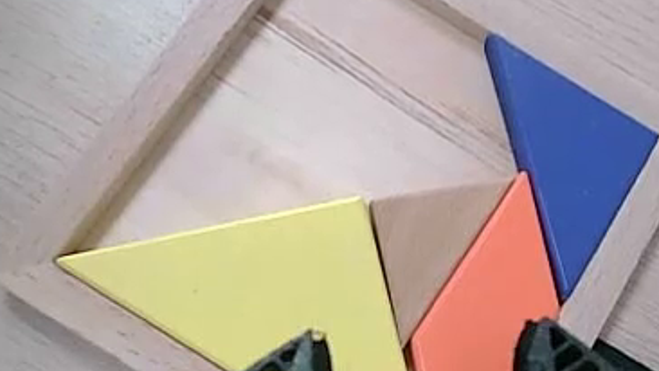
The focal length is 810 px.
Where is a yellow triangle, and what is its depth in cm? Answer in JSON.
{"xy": [270, 301], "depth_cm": 18.1}
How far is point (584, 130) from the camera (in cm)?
19.8
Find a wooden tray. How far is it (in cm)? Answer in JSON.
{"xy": [173, 99], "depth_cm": 19.0}
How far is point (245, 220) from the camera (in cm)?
18.4
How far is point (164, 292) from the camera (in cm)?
18.0
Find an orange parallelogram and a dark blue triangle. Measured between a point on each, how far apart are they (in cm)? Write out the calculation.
Orange parallelogram: pixel (481, 335), depth ≈ 18.4 cm
Dark blue triangle: pixel (577, 153), depth ≈ 19.7 cm
Gap across the image ≈ 4.9 cm
Depth gap = 19.7 - 18.4 = 1.3 cm
Distance = √(gap across the image² + depth gap²) = √(4.9² + 1.3²) = 5.1 cm
